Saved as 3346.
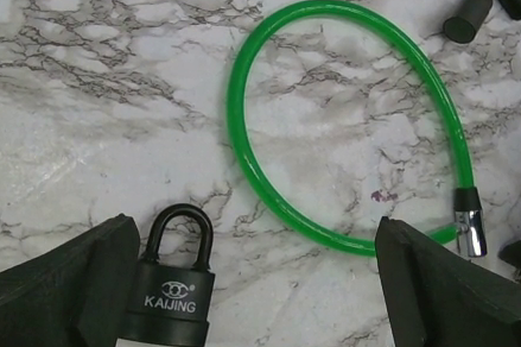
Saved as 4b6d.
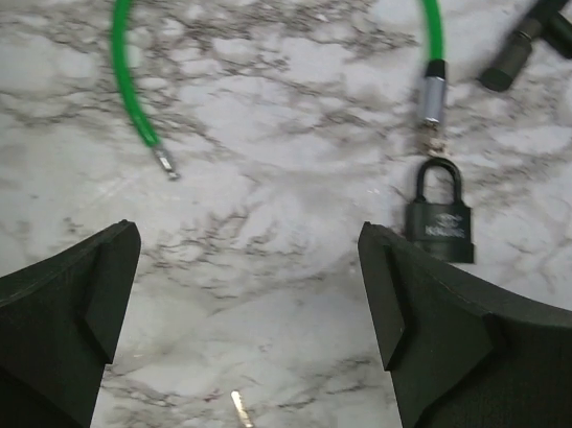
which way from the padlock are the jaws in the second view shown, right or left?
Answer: left
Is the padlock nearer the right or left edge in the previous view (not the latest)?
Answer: left
